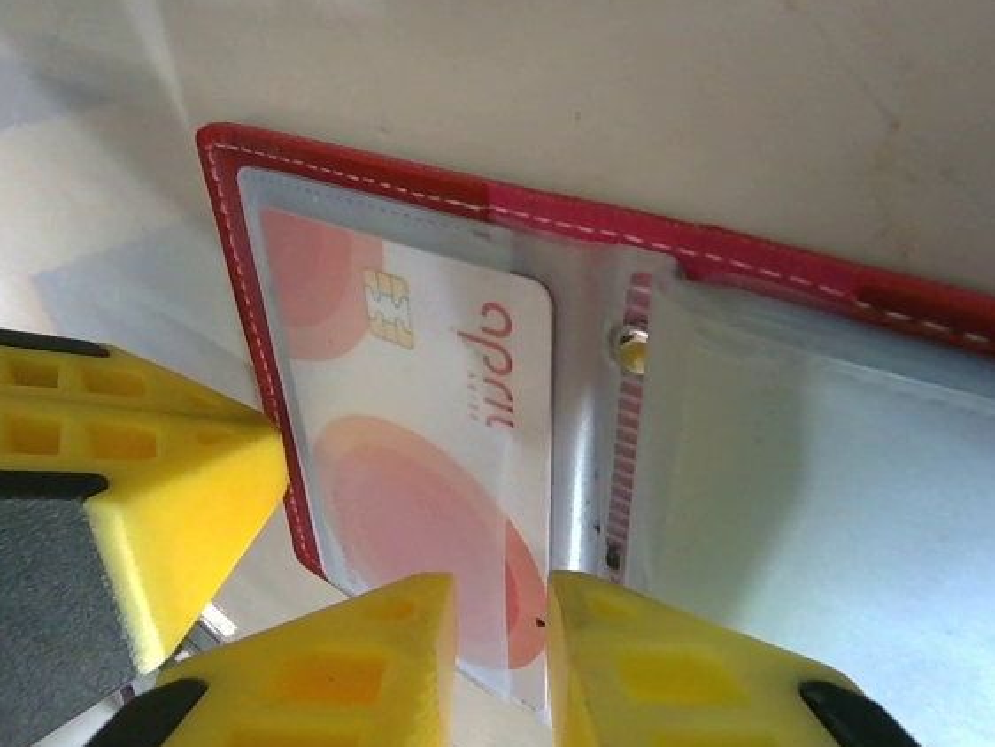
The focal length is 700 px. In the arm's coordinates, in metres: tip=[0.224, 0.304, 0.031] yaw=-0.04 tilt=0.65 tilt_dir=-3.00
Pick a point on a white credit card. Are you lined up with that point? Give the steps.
White credit card: at (418, 349)
Where the gripper would land if lowered vertically: (558, 543)
Offset right in the image ≈ -0.027 m
Offset up in the image ≈ 0.023 m
Image right, in the arm's axes = (cos(yaw), sin(yaw)) = (cos(-0.04), sin(-0.04)) = (0.999, -0.040)
Image up, in the arm's axes = (-sin(yaw), cos(yaw)) = (0.040, 0.999)
Move = offset right × image right + offset up × image up = -0.027 × (0.999, -0.040) + 0.023 × (0.040, 0.999) = (-0.026, 0.024) m
Goal = tip + move = (0.224, 0.304) + (-0.026, 0.024) = (0.198, 0.328) m
Length of the move = √((-0.026)² + 0.024²) = 0.035 m
Lined up (within 0.02 m)? 0.035 ≥ 0.02, so no
